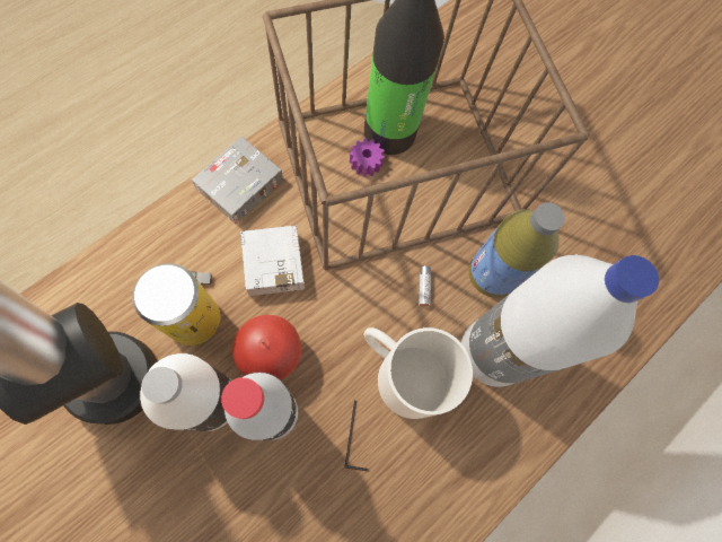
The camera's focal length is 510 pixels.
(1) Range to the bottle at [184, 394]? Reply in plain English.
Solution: By my estimate, the bottle at [184, 394] is 17.7 inches from the camera.
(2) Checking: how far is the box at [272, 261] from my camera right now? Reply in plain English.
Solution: From the lens, the box at [272, 261] is about 24.8 inches away.
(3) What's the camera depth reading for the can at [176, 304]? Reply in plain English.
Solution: The can at [176, 304] is at a depth of 20.2 inches.
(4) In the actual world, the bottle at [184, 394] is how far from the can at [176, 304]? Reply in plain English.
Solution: Going straight from the bottle at [184, 394] to the can at [176, 304] covers 4.1 inches.
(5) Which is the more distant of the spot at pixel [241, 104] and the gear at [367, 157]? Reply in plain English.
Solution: Looking at the spot at pixel [241, 104] and the gear at [367, 157], the one further back is the spot at pixel [241, 104].
